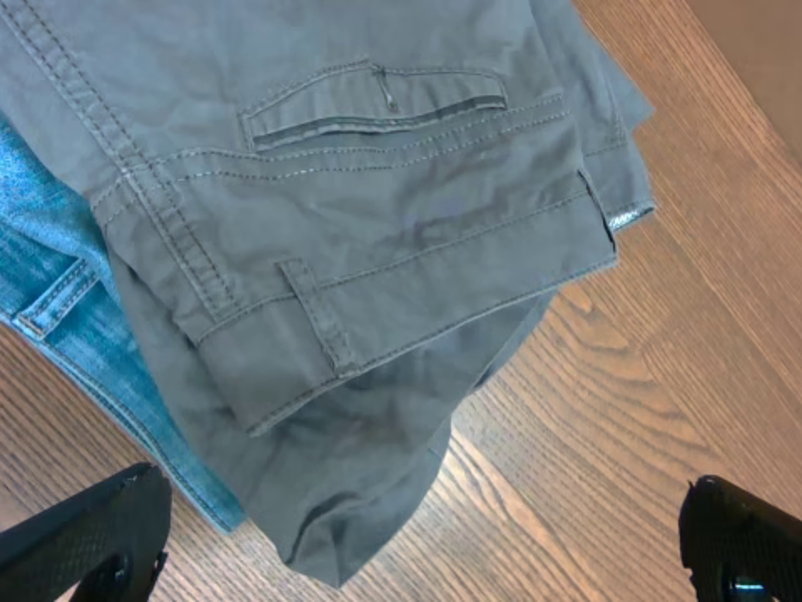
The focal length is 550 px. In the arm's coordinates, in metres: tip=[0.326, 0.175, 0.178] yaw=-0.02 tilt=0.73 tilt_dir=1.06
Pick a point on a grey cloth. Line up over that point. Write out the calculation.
Grey cloth: pixel (355, 169)
Where the gripper would land: (305, 444)
Error right in the picture ≈ 0.015 m
Error up in the picture ≈ 0.108 m
Picture right, in the arm's axes = (cos(yaw), sin(yaw)) = (cos(-0.02), sin(-0.02)) = (1.000, -0.020)
Picture up, in the arm's axes = (-sin(yaw), cos(yaw)) = (0.020, 1.000)
Move = error right × picture right + error up × picture up = 0.015 × (1.000, -0.020) + 0.108 × (0.020, 1.000) = (0.017, 0.108) m
New position = tip + move = (0.326, 0.175) + (0.017, 0.108) = (0.343, 0.283) m
Length of the move = √(0.017² + 0.108²) = 0.109 m
Lined up before moving (within 0.02 m)? 0.109 ≥ 0.02, so no
